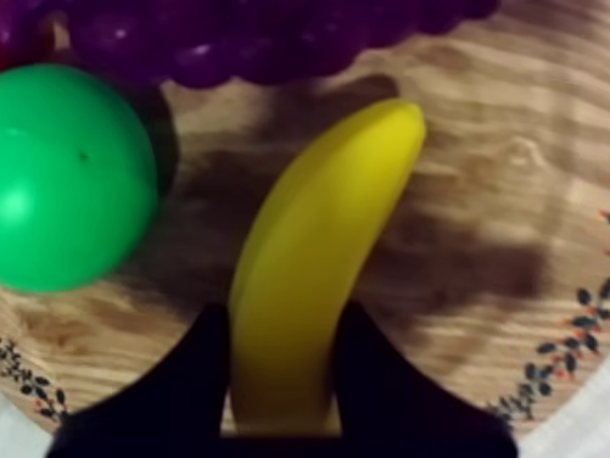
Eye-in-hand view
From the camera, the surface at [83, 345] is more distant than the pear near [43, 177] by 7.7 centimeters.
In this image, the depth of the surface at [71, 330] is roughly 16.5 centimeters.
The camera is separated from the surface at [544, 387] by 15.5 centimeters.
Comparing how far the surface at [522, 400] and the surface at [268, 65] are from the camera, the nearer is the surface at [268, 65].
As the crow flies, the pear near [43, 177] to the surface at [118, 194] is 1.9 centimeters.
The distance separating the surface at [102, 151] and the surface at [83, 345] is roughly 10.2 centimeters.
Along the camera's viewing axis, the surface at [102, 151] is 9.8 centimeters out.
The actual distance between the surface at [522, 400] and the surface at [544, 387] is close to 1.0 centimeters.
